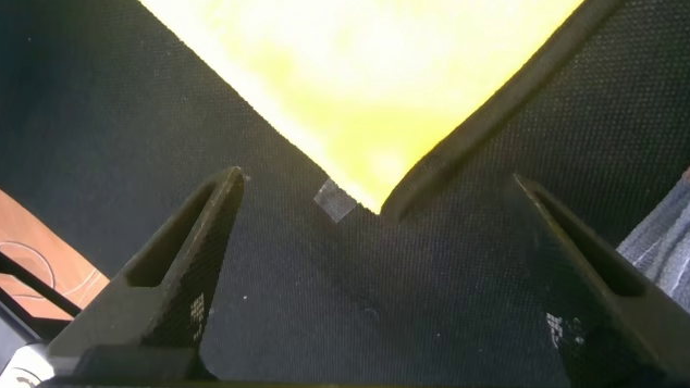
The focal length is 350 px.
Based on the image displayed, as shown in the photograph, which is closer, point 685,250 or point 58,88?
point 685,250

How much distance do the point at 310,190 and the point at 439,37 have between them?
8.9 centimetres

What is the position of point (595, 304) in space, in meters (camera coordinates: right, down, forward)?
(0.056, 0.025, 0.078)

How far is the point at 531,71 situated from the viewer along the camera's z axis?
5.13 inches

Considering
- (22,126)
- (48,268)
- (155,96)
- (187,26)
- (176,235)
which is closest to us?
(176,235)

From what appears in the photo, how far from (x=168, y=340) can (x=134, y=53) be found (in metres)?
0.166

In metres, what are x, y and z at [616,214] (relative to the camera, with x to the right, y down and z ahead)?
(0.108, 0.008, 0.140)

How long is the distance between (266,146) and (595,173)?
0.143 m

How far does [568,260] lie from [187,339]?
96 mm

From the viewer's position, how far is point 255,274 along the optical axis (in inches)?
8.08

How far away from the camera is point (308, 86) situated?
0.504ft

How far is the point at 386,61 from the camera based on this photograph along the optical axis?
0.142 m

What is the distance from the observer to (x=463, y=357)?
7.13 inches

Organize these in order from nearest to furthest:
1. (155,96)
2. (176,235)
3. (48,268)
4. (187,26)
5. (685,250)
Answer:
1. (176,235)
2. (685,250)
3. (187,26)
4. (155,96)
5. (48,268)

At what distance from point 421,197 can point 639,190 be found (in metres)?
0.083

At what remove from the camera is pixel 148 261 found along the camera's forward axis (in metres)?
0.085

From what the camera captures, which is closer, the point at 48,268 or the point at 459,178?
the point at 459,178

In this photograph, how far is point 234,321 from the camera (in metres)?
0.223

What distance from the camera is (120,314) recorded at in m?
0.070

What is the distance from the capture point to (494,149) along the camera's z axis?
0.476ft

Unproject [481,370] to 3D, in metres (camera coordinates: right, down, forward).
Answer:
(0.070, 0.091, 0.180)

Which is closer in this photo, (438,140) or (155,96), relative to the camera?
(438,140)
